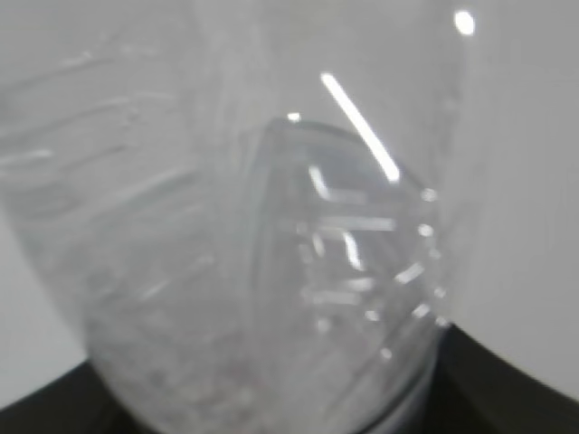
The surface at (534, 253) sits 261 mm from the camera.
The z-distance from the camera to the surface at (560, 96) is 293 mm.
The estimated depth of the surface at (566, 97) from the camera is 293 mm.
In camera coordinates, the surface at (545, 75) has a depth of 298 mm.
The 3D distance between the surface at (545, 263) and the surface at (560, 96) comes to 114 mm.
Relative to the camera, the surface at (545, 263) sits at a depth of 259 mm.
